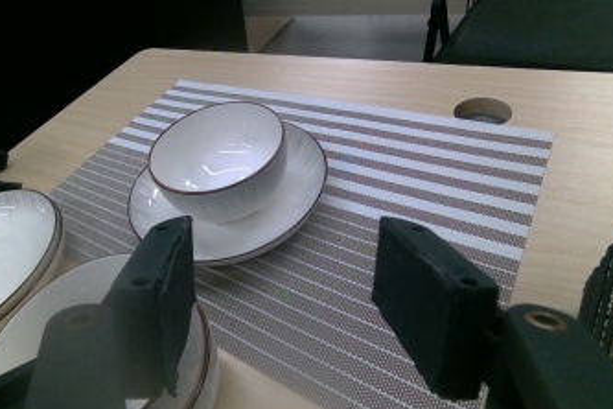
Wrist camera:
Query: How broad is the small bowl at x=216, y=159 (centimeters)? Round it. Leave out the unit.
Result: 11
Query: How far is the small bowl at x=216, y=159 from where the picture was taken (centimeters)? Round it. Leave out the unit.
Result: 36
Query: Between the small bowl at x=216, y=159 and the plate at x=232, y=242, how far is it (centimeters)? Round it. Leave out the unit.
Result: 8
